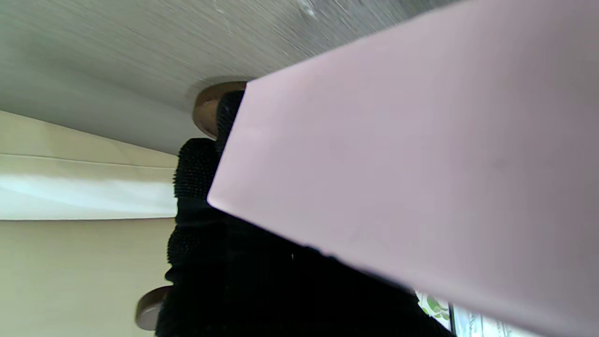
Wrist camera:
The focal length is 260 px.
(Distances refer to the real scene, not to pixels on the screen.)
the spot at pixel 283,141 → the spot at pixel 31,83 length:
276 mm
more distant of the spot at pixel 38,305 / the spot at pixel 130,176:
the spot at pixel 130,176
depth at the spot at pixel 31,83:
215 mm
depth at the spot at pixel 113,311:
316 mm
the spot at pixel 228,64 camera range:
170 mm
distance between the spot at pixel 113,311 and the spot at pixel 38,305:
75 mm
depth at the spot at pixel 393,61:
63 mm
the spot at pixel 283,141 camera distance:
77 mm
